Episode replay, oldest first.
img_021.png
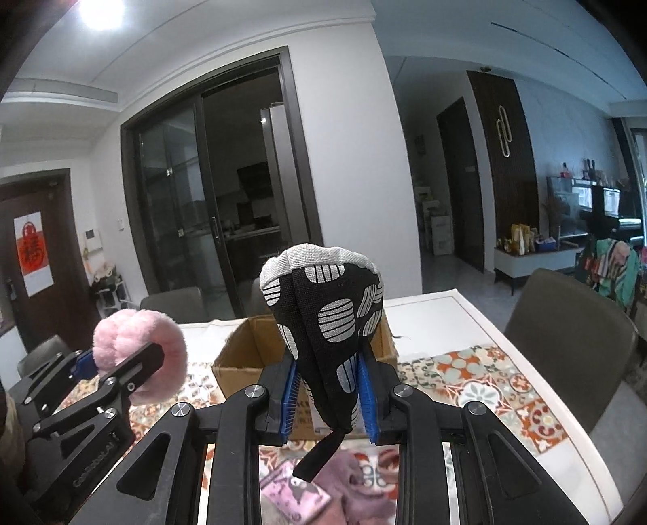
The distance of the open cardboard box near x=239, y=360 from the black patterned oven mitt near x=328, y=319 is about 0.32 m.
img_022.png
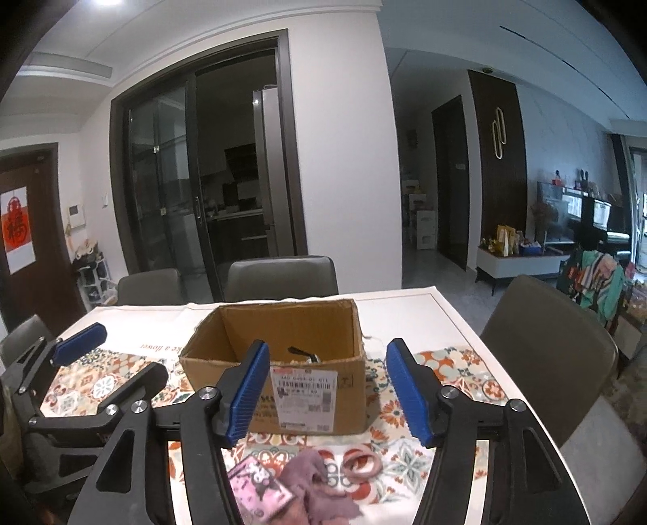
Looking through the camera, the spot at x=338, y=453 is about 0.28 m away.
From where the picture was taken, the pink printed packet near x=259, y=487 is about 0.18 m away.
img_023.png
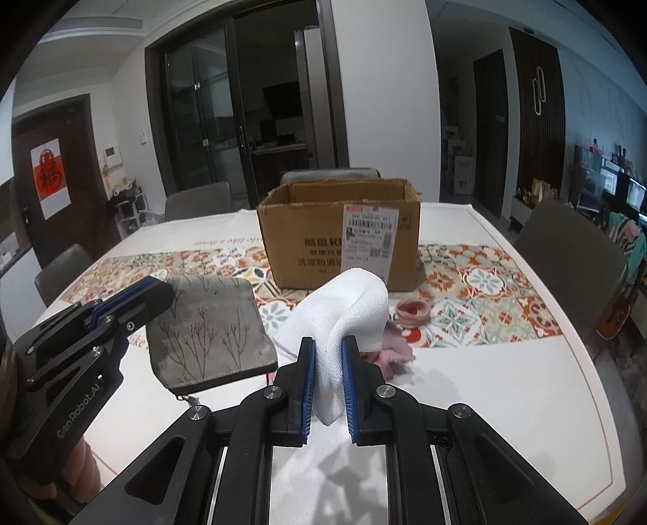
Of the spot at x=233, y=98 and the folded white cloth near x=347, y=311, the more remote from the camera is the spot at x=233, y=98.
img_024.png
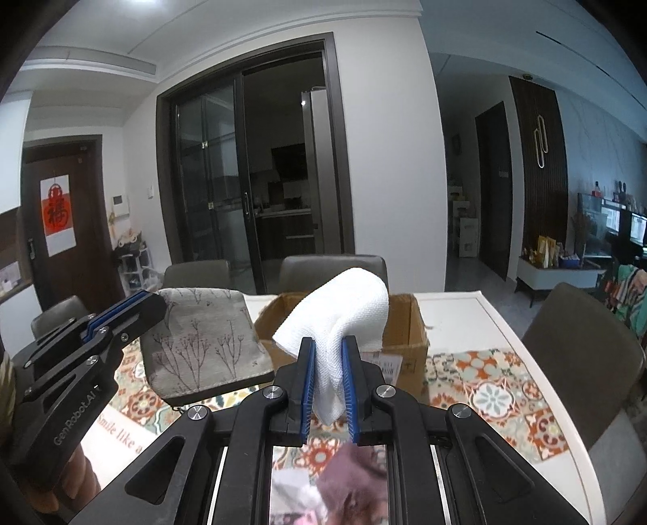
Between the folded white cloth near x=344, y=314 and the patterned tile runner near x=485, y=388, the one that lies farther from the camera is the patterned tile runner.
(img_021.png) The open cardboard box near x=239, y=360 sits 0.35 m from the camera.
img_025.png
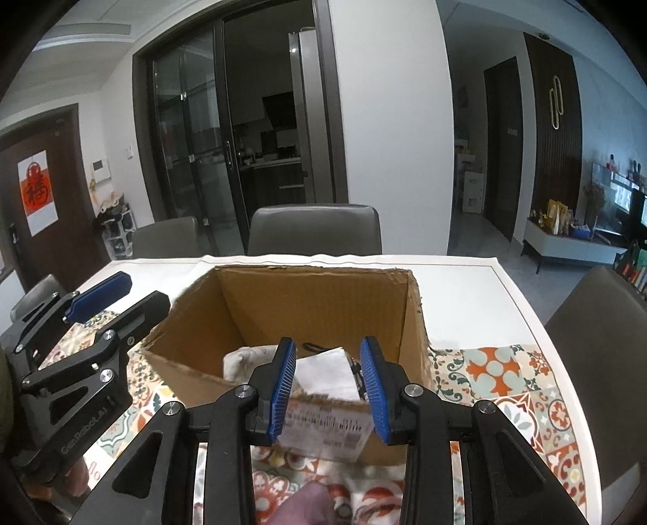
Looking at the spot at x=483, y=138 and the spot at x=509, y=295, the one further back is the spot at x=483, y=138.
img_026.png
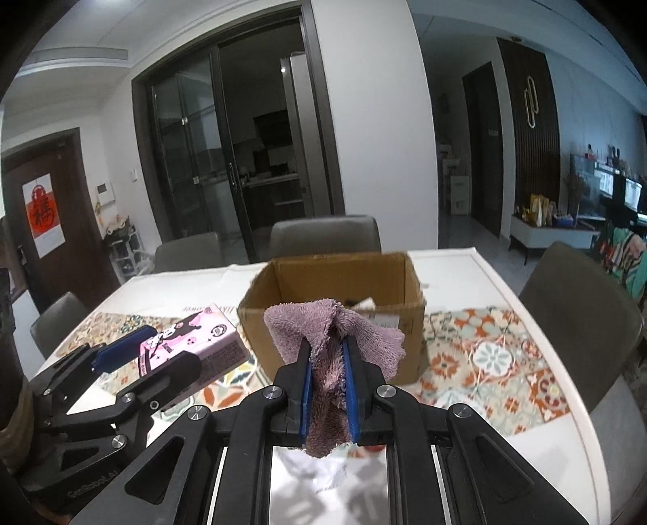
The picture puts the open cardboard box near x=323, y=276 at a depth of 0.42 m.
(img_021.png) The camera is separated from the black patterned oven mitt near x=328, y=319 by 0.09 m.
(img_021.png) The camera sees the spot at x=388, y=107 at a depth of 1.20 m.
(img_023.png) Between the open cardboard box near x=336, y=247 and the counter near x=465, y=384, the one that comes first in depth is the counter.
